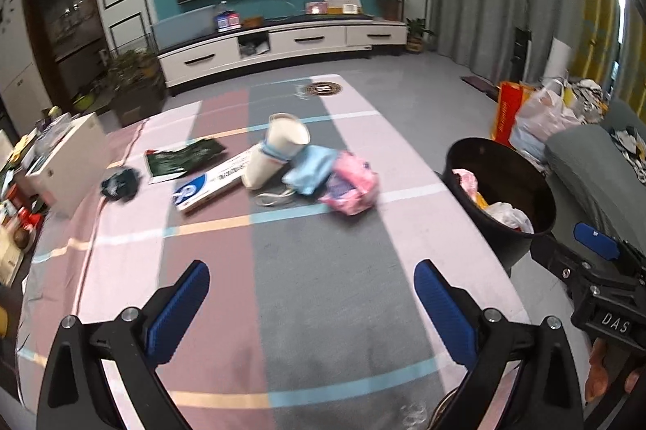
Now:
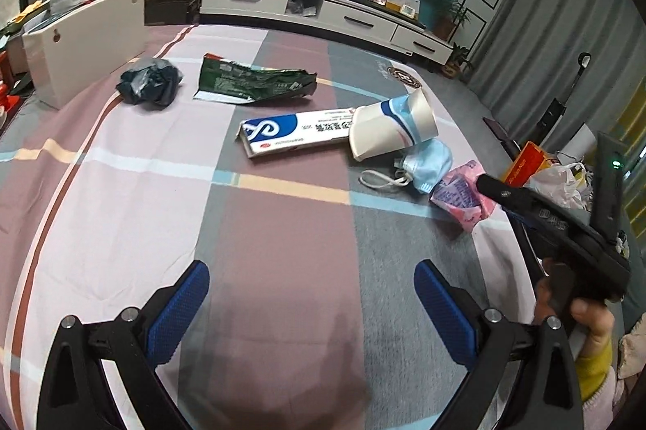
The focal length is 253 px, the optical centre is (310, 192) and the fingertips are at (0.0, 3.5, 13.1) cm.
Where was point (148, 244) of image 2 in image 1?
[133, 283]
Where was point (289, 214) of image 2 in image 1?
[208, 243]
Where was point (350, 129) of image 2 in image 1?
[245, 168]
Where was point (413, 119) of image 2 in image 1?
[271, 145]
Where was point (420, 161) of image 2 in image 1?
[296, 171]
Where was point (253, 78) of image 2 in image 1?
[179, 157]
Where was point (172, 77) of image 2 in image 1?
[130, 176]
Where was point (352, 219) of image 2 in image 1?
[251, 235]
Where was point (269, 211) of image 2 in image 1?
[195, 245]
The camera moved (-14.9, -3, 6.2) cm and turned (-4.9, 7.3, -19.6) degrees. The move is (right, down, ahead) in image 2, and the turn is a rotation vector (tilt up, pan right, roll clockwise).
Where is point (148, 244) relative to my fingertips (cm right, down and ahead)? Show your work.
In image 1: (133, 283)
Lens distortion: too large to triangulate
Depth by eye ≈ 15.2 cm
Right of the camera ≈ -11.6 cm
Down from the camera ≈ 3.7 cm
Offset = (right, down, depth) − fingertips = (-11.6, 3.7, 15.2) − (0.0, 3.5, 13.1) = (-11.6, 0.2, 2.1) cm
Between the fingers? no
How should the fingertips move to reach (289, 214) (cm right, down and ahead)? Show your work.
In image 1: (208, 243)
Lens distortion: too large to triangulate
Depth by eye ≈ 20.1 cm
Right of the camera = (x − centre x) × depth ÷ focal length = (289 − 310) × 20.1 ÷ 253 = -1.7 cm
Down from the camera = (y − centre y) × depth ÷ focal length = (214 − 192) × 20.1 ÷ 253 = 1.7 cm
Offset = (right, down, depth) − fingertips = (-1.7, 1.7, 20.1) − (0.0, 3.5, 13.1) = (-1.7, -1.8, 7.0) cm
Between the fingers? no
